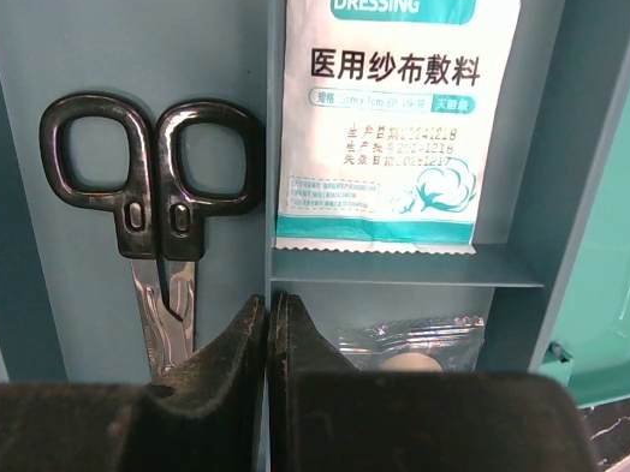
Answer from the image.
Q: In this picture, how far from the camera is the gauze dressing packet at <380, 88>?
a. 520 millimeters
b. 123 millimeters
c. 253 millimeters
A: b
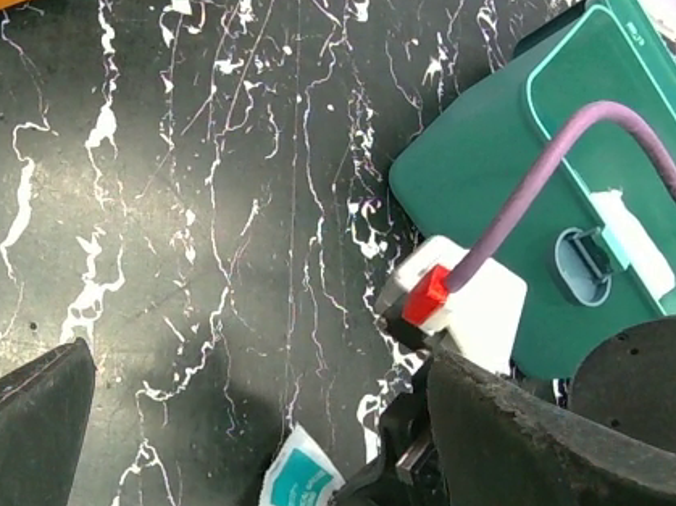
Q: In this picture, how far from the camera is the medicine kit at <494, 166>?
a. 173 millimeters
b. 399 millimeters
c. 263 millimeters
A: b
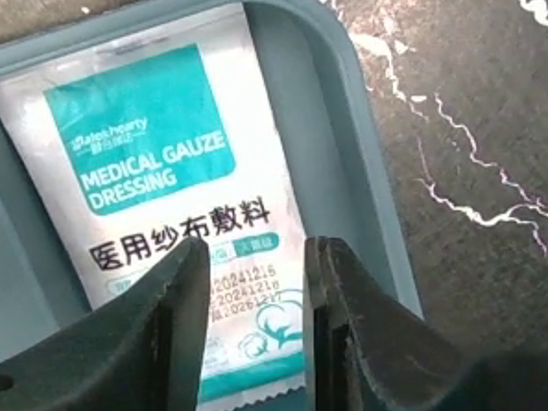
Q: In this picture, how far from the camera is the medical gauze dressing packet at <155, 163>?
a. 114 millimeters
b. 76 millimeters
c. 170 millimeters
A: c
